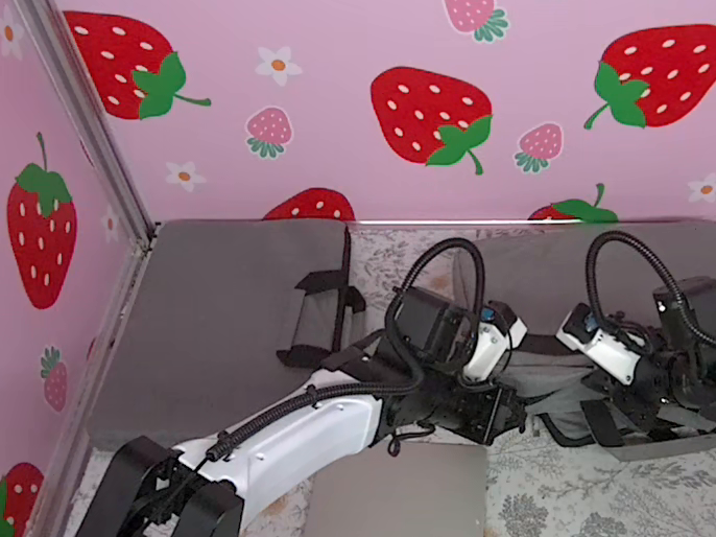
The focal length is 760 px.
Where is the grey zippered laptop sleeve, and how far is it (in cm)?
(217, 311), 109.7 cm
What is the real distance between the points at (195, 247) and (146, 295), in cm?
16.3
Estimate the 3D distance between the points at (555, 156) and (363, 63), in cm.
32.3
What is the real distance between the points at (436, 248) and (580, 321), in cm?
16.9
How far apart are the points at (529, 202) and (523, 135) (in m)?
0.13
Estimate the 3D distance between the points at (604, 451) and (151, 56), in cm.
79.2
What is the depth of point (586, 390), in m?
0.90
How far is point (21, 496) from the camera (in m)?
0.95
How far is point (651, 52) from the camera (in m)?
1.05
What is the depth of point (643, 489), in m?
0.95
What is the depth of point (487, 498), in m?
0.95
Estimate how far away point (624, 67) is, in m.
1.06
